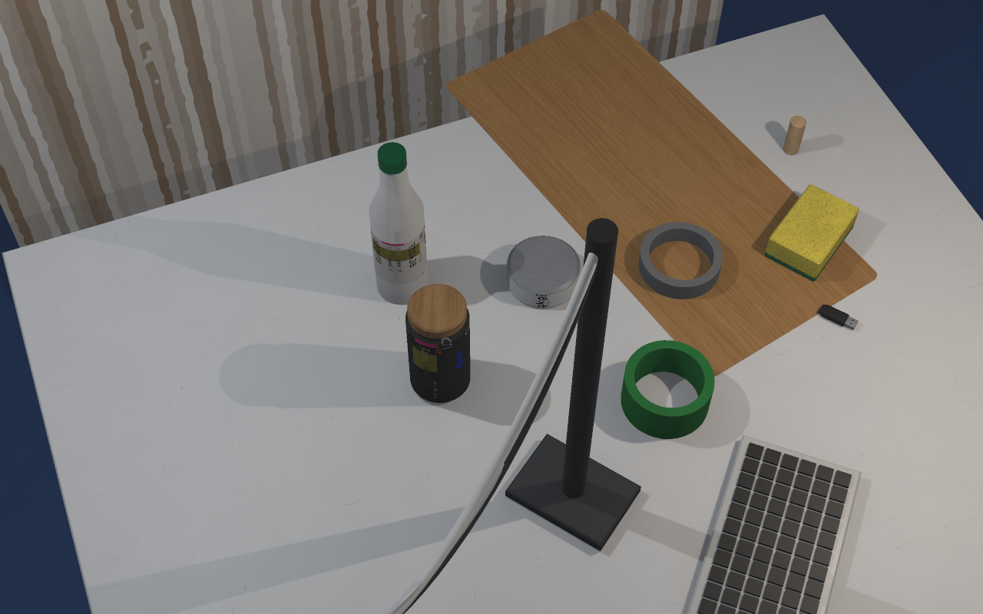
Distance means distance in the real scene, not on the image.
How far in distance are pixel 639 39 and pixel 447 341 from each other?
93.0 cm

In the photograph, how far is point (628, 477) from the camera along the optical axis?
1.487 meters

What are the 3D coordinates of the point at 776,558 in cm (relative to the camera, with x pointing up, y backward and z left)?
(-25.6, -141.6, -29.0)

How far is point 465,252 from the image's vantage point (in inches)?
65.36

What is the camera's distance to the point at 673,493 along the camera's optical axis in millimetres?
1477

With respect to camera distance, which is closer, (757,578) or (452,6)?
(757,578)

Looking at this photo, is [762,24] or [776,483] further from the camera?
[762,24]

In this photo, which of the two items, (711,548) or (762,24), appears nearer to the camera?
(711,548)

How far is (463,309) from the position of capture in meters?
1.439

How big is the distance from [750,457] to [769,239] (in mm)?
284

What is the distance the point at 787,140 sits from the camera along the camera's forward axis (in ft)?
5.694

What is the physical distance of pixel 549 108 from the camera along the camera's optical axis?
1795mm

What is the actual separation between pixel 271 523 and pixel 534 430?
299 millimetres

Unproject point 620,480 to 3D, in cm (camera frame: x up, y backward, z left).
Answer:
(-18.3, -146.8, -13.6)

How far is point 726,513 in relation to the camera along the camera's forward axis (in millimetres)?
1448

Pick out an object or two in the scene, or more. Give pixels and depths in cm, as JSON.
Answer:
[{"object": "cylinder", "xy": [794, 135], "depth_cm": 172.1}]

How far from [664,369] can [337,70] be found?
731mm

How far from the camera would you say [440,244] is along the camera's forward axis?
5.470 feet
